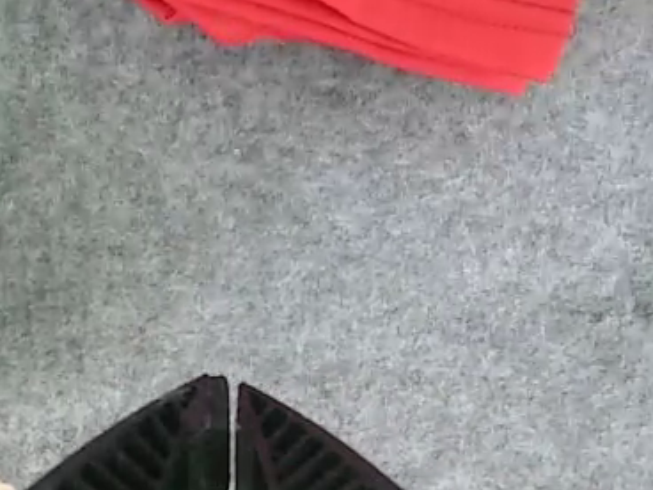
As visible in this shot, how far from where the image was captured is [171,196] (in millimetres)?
236

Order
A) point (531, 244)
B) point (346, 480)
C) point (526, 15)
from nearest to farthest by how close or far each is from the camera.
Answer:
point (346, 480) < point (526, 15) < point (531, 244)

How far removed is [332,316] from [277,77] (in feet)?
0.257

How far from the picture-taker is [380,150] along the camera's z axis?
24.7cm

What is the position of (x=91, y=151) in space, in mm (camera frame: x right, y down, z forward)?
(-67, -27, 227)

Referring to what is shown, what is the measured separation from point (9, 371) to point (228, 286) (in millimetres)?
72

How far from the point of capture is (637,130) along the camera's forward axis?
0.866 feet

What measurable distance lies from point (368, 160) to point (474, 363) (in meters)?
0.083

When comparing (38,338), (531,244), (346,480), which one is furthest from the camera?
(531,244)

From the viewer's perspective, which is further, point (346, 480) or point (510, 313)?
point (510, 313)

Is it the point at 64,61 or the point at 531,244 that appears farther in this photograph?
the point at 531,244

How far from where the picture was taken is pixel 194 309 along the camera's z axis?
0.248 m

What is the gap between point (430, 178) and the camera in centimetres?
25.3

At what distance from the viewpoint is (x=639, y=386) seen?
295 millimetres

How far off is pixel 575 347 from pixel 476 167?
0.254 feet

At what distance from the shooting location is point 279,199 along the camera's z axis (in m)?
0.244

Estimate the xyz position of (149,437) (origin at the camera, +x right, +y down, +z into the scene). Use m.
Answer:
(-0.026, 0.028, 0.114)

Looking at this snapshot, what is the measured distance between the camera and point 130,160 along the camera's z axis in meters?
0.230

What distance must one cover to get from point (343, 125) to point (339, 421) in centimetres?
10.1

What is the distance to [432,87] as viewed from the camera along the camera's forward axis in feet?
0.804

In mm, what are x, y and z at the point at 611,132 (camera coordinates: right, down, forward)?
(91, -36, 262)

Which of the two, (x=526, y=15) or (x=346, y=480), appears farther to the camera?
(x=526, y=15)

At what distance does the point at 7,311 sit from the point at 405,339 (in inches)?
5.00
